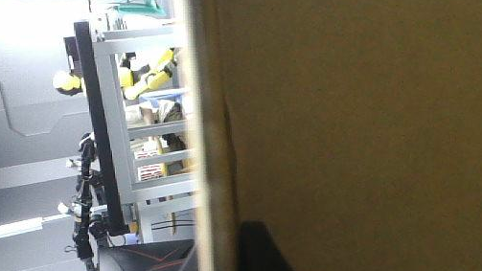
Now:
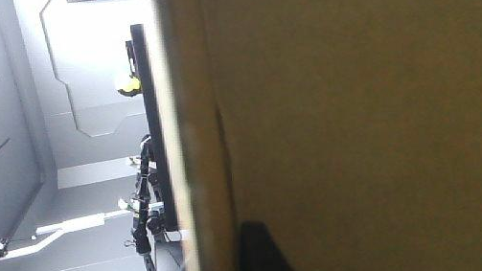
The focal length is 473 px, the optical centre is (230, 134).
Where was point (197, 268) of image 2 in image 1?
on the gripper
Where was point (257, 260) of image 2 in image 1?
on the gripper
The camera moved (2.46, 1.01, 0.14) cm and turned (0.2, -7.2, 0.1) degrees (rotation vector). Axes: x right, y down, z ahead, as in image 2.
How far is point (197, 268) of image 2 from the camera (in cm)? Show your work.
In image 1: it moves with the camera, so can't triangulate
Depth by eye ≈ 9.2 cm
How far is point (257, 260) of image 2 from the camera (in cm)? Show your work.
In image 1: it moves with the camera, so can't triangulate
Depth by eye ≈ 9.5 cm
